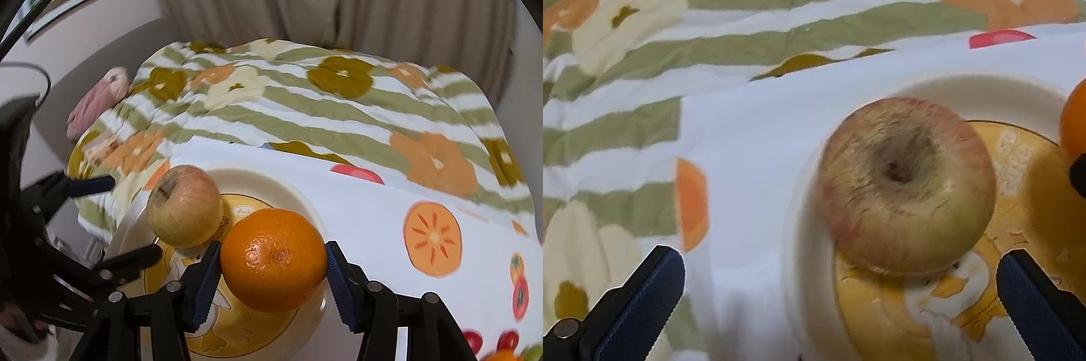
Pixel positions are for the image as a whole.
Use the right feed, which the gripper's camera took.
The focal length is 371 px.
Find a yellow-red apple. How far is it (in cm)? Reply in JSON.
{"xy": [906, 187], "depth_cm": 12.5}
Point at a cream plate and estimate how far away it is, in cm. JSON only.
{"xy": [976, 93], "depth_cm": 19.8}
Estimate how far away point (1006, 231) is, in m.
0.172
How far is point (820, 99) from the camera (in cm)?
24.2
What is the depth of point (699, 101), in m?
0.249
